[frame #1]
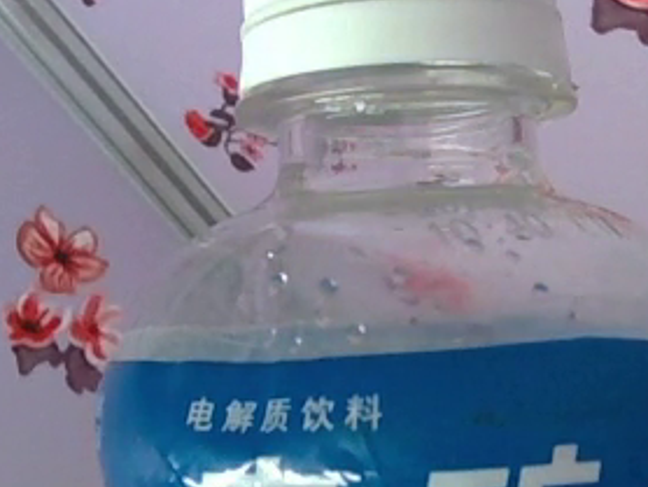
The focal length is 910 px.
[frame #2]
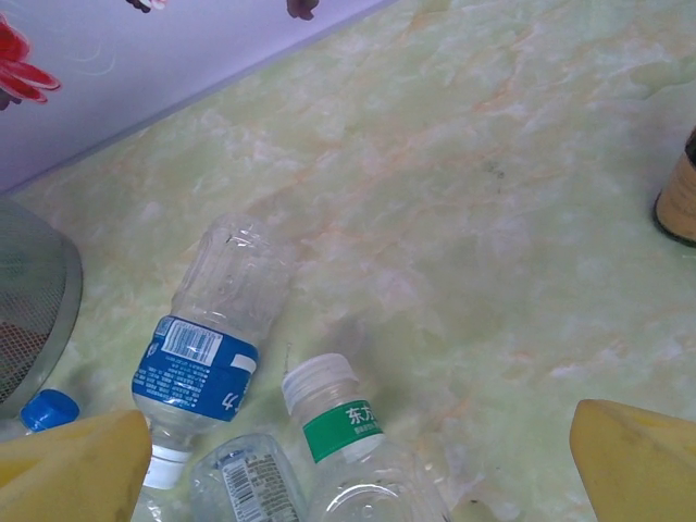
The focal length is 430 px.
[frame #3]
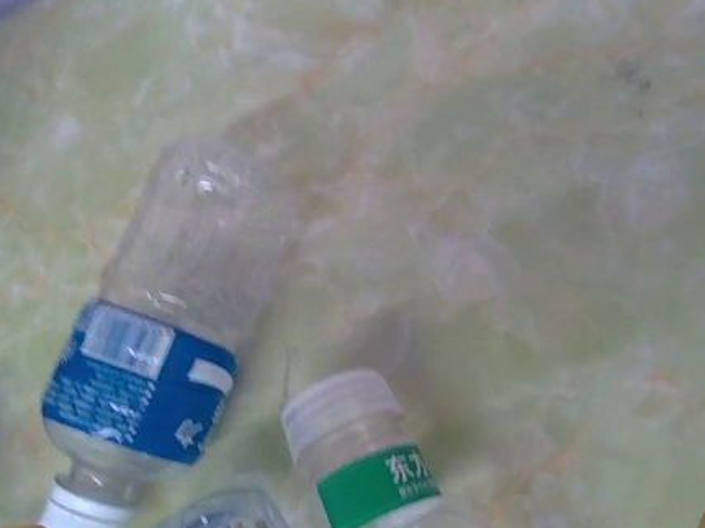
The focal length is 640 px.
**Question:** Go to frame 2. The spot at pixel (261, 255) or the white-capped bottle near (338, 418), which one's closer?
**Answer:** white-capped bottle near (338, 418)

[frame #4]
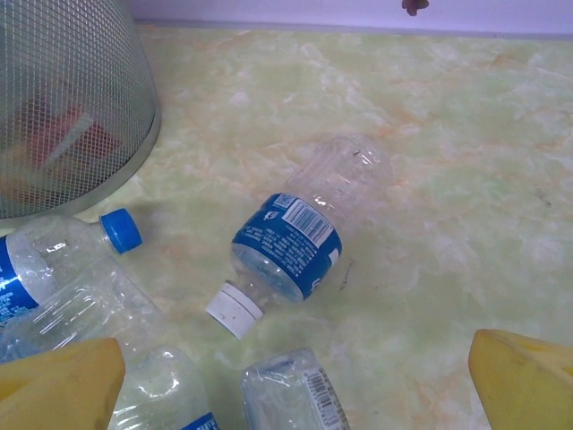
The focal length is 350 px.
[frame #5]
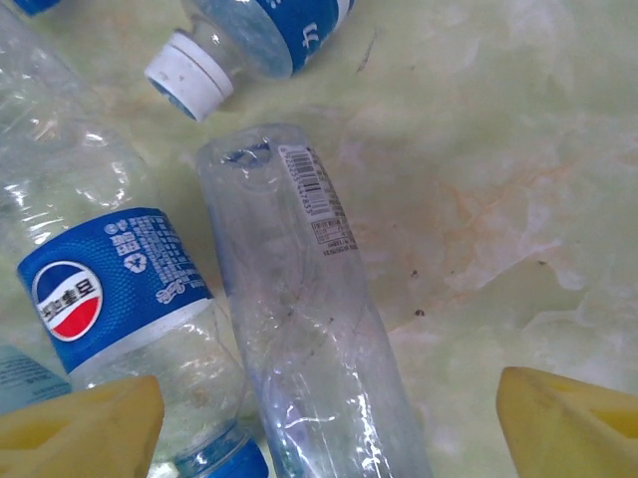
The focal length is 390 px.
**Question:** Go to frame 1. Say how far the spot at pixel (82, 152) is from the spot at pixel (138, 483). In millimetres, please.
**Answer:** 692

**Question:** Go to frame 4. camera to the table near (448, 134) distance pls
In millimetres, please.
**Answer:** 335

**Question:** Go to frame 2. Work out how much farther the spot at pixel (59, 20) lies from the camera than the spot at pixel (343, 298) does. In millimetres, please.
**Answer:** 93

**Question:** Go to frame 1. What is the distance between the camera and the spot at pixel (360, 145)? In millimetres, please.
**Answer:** 84

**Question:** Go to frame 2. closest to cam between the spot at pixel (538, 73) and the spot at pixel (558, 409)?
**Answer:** spot at pixel (558, 409)

